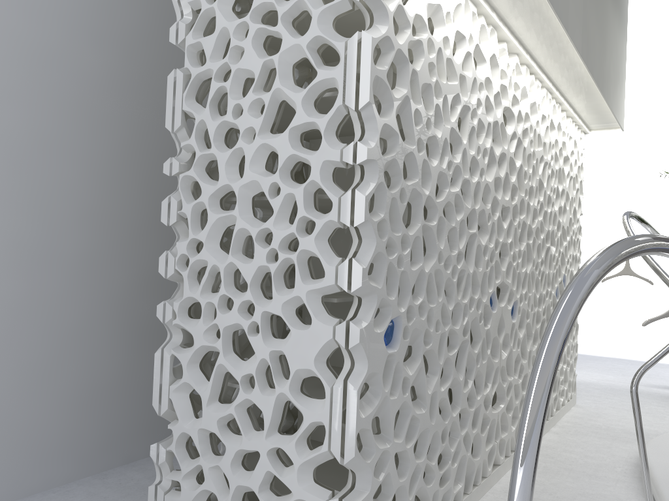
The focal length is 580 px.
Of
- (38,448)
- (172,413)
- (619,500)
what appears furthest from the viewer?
(619,500)

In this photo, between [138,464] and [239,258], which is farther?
[138,464]

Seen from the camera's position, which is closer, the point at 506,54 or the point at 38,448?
the point at 38,448

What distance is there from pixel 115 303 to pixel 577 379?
6.53 m

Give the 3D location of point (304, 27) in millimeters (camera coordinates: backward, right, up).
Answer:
(-3132, -161, 1210)

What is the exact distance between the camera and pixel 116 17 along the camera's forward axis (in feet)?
13.2

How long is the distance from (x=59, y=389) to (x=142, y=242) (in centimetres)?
114

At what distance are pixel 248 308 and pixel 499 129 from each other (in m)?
2.19

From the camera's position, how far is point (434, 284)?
10.1 feet

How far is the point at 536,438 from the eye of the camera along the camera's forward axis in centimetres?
144

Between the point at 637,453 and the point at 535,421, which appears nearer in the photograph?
the point at 535,421

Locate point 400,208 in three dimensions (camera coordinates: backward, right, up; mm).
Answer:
(-2719, 311, 198)

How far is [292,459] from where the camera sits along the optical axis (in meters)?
2.59

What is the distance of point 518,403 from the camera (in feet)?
14.9

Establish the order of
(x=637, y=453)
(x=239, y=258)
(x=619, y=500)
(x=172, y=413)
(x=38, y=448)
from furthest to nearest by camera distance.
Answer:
1. (x=637, y=453)
2. (x=619, y=500)
3. (x=38, y=448)
4. (x=172, y=413)
5. (x=239, y=258)

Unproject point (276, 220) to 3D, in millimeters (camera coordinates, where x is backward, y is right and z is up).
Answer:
(-2696, -269, 138)

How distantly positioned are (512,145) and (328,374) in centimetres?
258

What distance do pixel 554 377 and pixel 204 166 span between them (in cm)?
212

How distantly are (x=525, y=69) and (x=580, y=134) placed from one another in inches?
92.0

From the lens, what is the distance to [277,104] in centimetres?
276

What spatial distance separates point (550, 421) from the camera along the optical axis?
18.2 feet

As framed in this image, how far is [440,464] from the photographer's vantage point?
3.33m

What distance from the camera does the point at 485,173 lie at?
3739 millimetres
